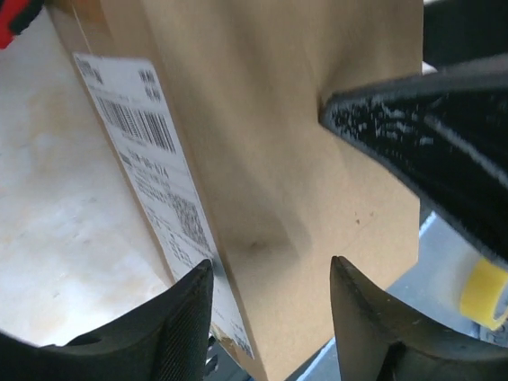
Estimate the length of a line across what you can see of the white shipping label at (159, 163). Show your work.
Actual span ≈ 12.8 cm
Edge pixels: (111, 57), (245, 351)
Span in the image = √((245 - 111)² + (351 - 57)²) = 323 px
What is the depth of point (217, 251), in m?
0.137
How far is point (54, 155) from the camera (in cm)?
17.6
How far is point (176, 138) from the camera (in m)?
0.115
